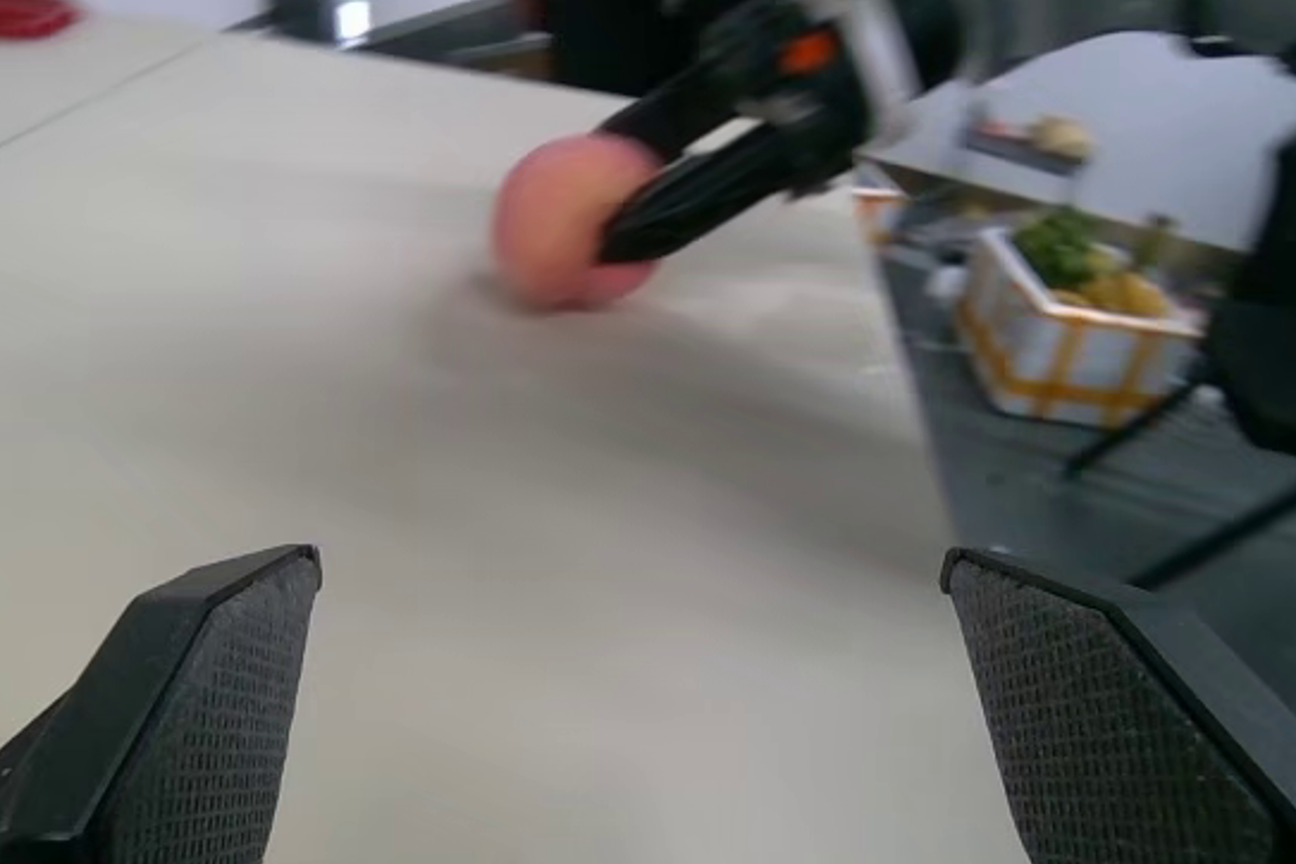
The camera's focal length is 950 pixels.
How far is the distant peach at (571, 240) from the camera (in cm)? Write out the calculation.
True size ≈ 5.9 cm
Edges: (568, 308), (577, 133)
Apparent size = √((577 - 568)² + (308 - 133)²) = 175 px
Depth = focal length × true size / apparent size = 950 × 5.9 / 175 = 32.0 cm
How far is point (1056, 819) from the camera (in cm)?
8.1
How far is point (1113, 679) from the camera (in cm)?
7.3
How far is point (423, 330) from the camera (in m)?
0.316
